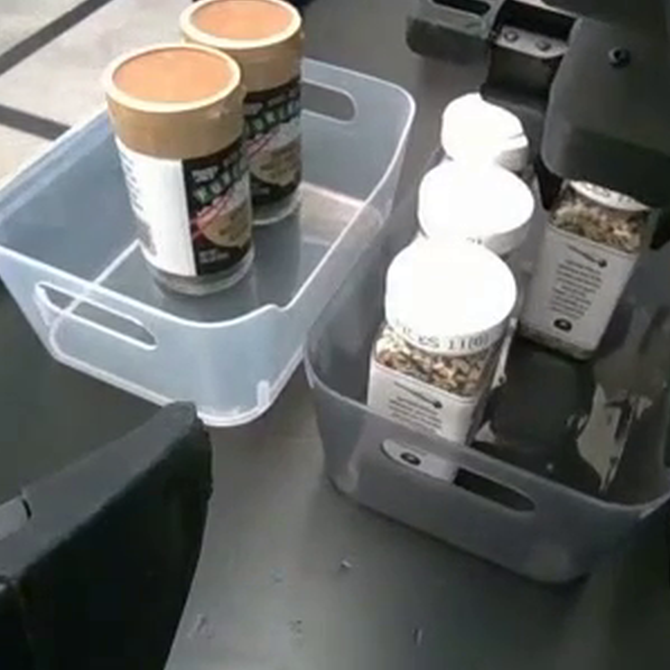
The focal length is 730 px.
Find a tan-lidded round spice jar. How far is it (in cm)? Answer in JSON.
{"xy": [175, 81], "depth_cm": 32.0}
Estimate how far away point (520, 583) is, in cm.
29.7
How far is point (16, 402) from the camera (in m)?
0.339
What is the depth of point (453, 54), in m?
0.268
